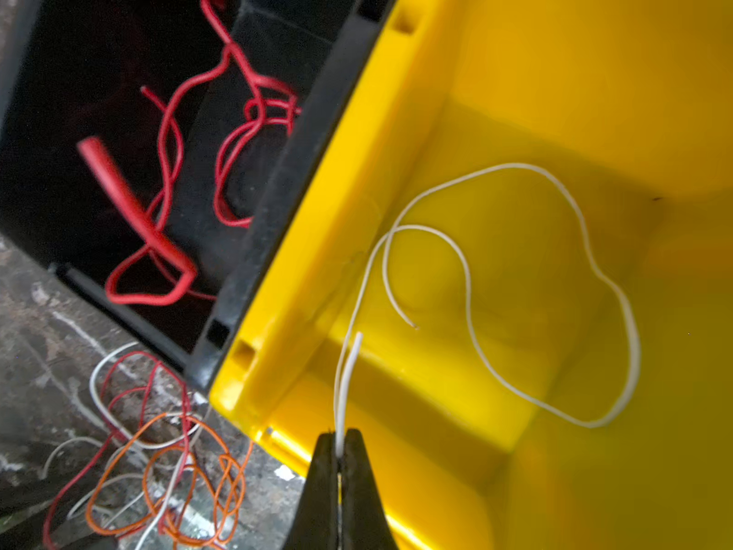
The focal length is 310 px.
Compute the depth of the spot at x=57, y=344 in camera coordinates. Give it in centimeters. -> 19.1 cm
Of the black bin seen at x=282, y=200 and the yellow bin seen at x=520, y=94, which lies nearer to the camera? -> The black bin
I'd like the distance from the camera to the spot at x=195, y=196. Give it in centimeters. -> 16.7 cm
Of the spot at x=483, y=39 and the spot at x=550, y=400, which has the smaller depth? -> The spot at x=483, y=39
